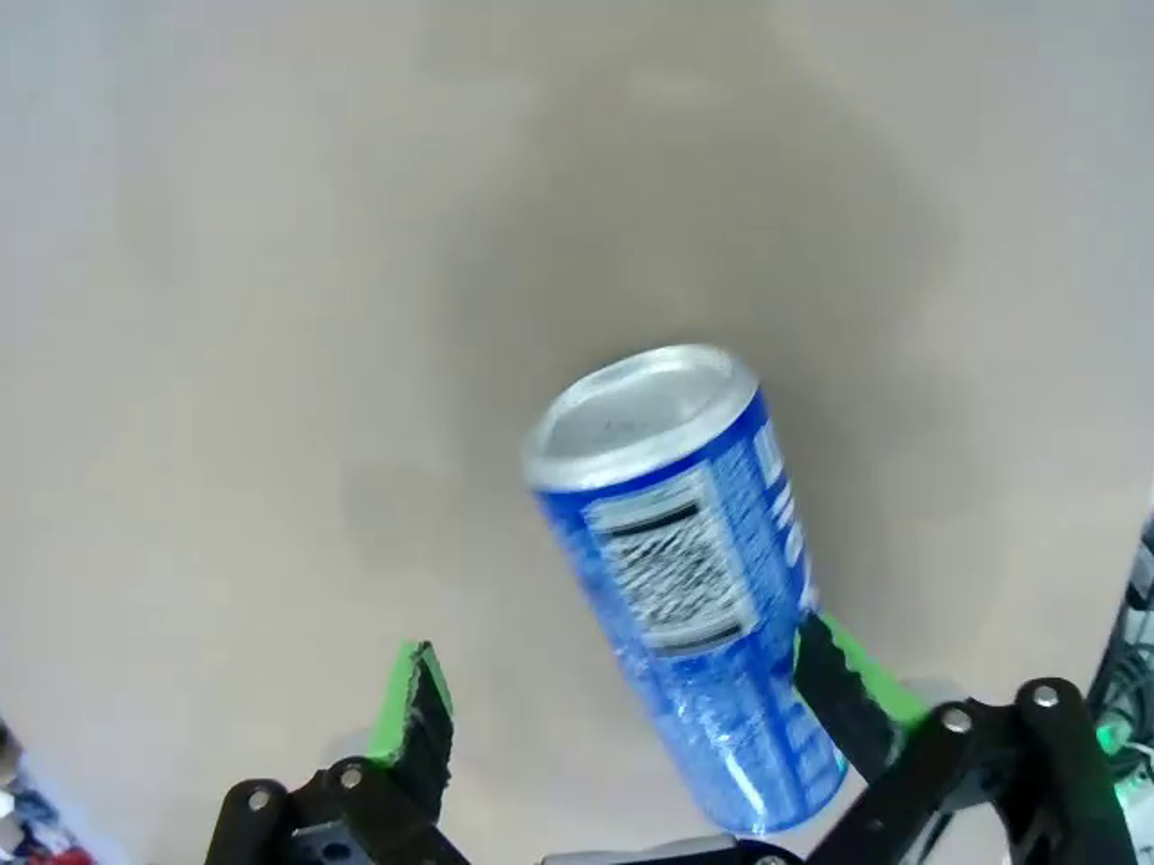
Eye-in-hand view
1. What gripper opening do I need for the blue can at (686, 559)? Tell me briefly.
Best guess: 4.5 centimeters.
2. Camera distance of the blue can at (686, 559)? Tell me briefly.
11.9 centimeters from the camera.
